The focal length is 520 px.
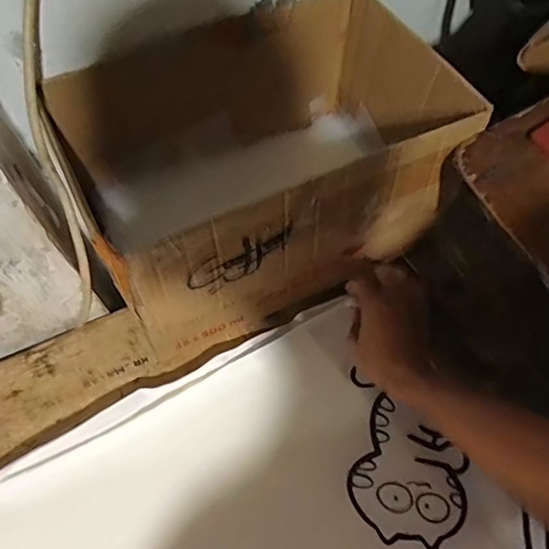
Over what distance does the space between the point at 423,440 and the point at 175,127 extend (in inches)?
17.46

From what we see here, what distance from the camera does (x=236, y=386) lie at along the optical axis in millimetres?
509

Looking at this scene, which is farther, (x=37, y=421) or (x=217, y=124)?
(x=217, y=124)

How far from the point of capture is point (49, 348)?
0.546m

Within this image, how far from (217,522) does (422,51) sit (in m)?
0.501

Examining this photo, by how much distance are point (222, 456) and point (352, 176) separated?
0.282 metres

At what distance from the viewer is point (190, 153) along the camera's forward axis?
2.135 feet

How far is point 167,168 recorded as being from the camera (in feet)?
2.120

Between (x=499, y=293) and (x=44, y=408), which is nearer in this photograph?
(x=44, y=408)

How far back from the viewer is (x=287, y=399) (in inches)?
19.99

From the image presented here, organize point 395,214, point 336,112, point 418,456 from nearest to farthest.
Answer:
point 418,456 < point 395,214 < point 336,112

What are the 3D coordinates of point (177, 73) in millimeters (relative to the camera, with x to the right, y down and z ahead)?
(-107, -219, 590)

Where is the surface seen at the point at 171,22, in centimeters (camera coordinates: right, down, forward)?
(-10.5, -25.5, 55.3)

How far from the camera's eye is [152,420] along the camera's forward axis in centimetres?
48.6

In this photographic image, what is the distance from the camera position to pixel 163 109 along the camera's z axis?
1.993ft

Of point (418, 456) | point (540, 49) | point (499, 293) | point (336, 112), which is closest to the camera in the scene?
point (540, 49)

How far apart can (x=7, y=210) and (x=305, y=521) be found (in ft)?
1.213

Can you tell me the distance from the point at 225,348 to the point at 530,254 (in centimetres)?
31.0

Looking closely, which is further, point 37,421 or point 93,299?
point 93,299

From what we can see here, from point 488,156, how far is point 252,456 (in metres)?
0.353

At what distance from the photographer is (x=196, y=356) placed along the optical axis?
1.813ft

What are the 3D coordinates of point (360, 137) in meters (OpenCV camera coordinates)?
(0.110, -0.174, 0.688)

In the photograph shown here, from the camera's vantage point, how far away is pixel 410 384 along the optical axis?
1.554 ft
